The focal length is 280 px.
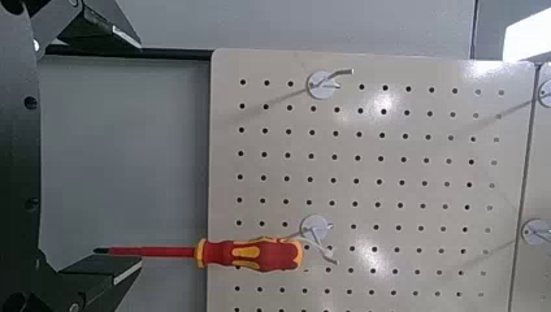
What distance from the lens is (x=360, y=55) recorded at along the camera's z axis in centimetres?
34.1

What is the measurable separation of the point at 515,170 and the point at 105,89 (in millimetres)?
539

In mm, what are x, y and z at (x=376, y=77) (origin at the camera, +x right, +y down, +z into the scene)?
(121, -100, 344)

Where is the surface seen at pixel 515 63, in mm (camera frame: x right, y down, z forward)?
(295, -120, 347)

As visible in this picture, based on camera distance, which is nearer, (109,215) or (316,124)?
(316,124)

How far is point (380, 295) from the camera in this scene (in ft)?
1.199

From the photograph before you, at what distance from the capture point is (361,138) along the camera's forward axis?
0.349 m

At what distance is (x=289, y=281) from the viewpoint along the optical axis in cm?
36.3

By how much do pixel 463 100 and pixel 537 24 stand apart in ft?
0.469

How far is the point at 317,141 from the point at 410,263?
0.654 ft

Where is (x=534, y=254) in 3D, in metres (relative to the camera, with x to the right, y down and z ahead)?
(0.336, 0.124, 0.366)

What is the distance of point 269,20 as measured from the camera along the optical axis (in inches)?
14.21

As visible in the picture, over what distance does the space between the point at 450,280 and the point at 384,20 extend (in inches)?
13.78

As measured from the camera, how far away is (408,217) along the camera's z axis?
0.357 m

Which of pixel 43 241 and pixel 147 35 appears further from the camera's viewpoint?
pixel 43 241

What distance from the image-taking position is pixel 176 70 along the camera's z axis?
0.368m

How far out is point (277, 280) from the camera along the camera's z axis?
1.189 feet

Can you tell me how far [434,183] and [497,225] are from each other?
101 millimetres

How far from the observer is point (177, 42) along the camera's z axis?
0.362 metres

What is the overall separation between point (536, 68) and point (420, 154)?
0.177 metres

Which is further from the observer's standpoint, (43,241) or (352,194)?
(43,241)
